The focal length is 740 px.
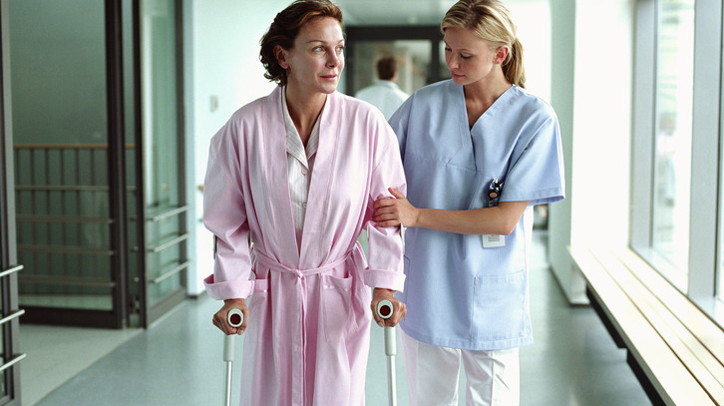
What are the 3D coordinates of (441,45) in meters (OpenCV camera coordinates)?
(0.85, -1.70, 8.01)

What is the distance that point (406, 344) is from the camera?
2167mm

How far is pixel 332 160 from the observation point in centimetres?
179

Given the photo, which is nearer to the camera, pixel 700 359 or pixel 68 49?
pixel 700 359

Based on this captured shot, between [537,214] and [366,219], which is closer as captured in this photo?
[366,219]

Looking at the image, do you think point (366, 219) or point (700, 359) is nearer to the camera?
point (366, 219)

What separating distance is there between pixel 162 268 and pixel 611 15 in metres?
3.22

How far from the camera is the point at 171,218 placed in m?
4.70

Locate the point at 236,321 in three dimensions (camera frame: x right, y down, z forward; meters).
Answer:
(-0.30, 0.28, 1.78)

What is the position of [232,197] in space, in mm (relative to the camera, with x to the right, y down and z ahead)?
(-318, -15, 1833)

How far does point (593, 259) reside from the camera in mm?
4430

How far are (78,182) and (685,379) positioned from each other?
11.7 ft

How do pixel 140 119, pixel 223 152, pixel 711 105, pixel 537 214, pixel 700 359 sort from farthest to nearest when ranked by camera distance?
pixel 537 214
pixel 140 119
pixel 711 105
pixel 700 359
pixel 223 152

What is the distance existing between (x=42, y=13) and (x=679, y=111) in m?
3.76

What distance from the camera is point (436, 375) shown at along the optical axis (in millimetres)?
2093

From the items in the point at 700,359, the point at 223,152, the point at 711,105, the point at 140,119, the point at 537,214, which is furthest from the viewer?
the point at 537,214

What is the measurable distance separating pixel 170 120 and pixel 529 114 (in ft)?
10.4

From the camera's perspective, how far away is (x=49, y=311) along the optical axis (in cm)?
439

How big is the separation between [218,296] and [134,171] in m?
2.74

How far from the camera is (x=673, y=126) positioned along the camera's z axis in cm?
436

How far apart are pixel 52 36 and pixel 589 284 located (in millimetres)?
3382

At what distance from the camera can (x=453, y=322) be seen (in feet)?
6.65

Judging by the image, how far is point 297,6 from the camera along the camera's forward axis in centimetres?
175
